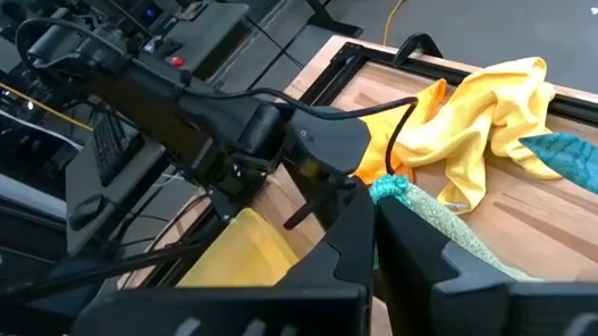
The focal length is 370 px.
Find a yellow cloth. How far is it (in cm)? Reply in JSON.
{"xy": [500, 99], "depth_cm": 44.2}
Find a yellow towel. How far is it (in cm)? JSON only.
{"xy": [382, 122], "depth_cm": 59.7}
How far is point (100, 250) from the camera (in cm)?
95.7
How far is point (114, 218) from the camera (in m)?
0.950
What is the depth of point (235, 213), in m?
0.693
